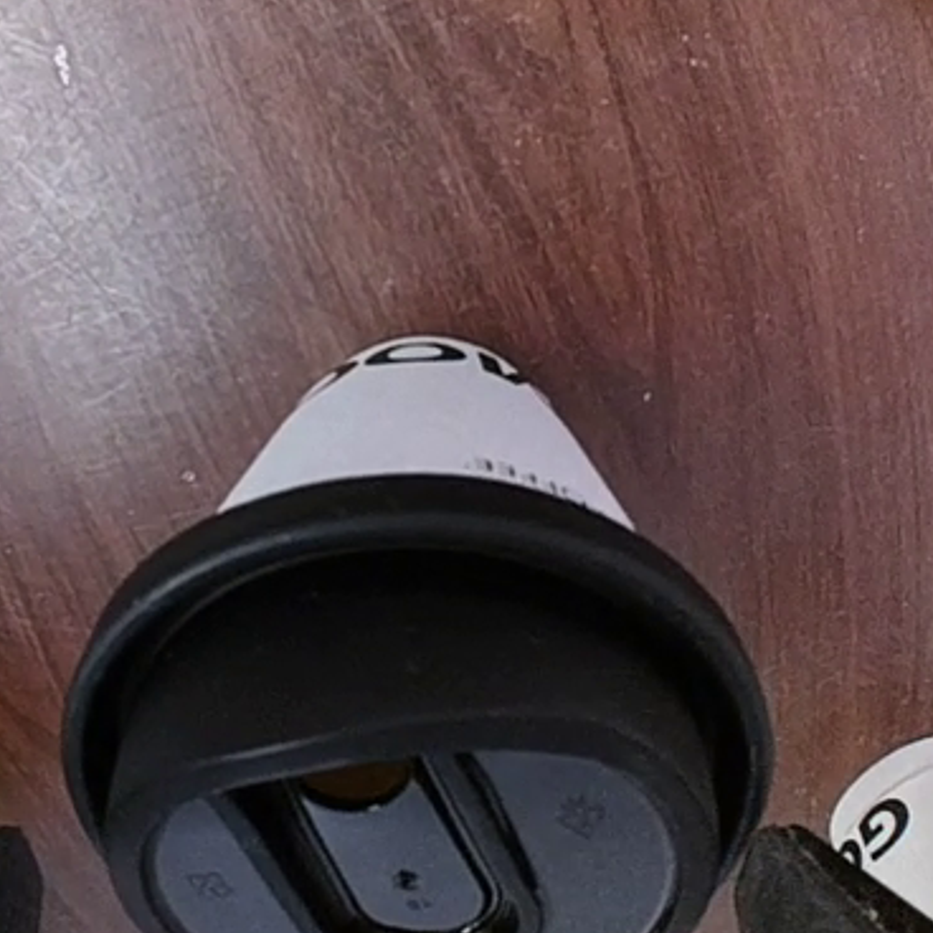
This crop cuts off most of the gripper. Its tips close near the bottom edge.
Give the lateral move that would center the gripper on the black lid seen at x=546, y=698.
1.4 centimetres to the right.
